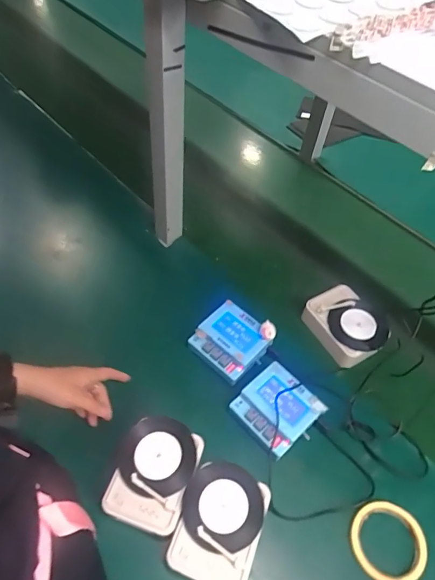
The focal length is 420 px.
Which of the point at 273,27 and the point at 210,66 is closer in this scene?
the point at 273,27

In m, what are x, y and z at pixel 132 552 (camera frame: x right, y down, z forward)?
(-0.108, 0.332, 0.532)

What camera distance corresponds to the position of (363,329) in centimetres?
70.7

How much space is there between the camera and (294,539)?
0.550 meters

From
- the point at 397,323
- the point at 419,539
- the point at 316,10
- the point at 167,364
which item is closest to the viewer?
the point at 316,10

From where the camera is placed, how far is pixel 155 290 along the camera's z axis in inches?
37.56

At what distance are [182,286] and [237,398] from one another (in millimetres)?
360

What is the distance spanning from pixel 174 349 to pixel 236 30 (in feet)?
2.179

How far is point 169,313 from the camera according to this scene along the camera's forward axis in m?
0.955

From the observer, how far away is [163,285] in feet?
3.084

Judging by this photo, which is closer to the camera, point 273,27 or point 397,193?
point 273,27

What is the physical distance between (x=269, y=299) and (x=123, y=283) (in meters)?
0.361

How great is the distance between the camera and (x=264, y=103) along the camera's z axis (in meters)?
1.216

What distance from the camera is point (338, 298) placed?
0.739 m

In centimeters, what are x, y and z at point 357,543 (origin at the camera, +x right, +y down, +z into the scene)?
(18.1, 32.8, 54.5)

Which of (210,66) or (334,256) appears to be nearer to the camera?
(334,256)

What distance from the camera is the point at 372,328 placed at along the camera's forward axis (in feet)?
2.318

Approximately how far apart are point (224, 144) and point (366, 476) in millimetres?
882

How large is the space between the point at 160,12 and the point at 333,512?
665mm

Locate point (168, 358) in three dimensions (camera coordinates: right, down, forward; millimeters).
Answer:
(-114, 158, 977)

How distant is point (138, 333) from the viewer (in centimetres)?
100.2

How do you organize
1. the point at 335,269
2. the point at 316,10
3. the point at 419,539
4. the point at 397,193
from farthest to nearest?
the point at 397,193 → the point at 335,269 → the point at 419,539 → the point at 316,10

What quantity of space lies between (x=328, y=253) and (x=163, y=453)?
51.6cm
